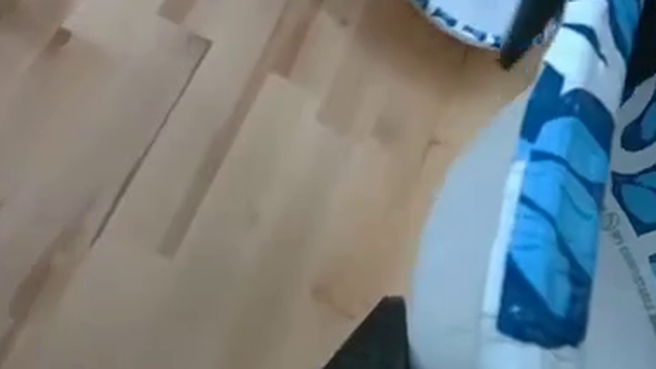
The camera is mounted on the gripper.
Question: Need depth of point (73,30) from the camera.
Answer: About 38 centimetres.

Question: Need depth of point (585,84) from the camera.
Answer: About 7 centimetres.

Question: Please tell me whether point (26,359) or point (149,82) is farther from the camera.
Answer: Point (149,82).

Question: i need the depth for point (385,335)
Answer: About 8 centimetres.

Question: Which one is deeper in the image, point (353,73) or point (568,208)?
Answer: Point (353,73).

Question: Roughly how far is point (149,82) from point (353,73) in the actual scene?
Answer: About 15 centimetres.

